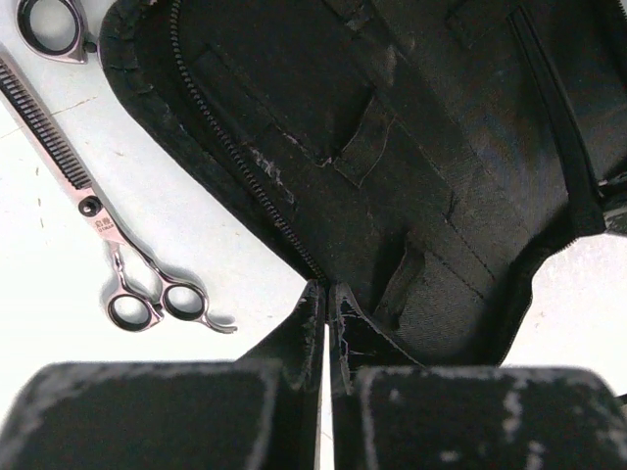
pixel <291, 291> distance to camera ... 9.4 in
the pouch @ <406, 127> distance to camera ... 7.4 in
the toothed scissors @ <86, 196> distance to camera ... 8.1 in
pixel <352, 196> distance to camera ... 7.1 in
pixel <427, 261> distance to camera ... 7.9 in
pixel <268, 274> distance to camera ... 9.2 in
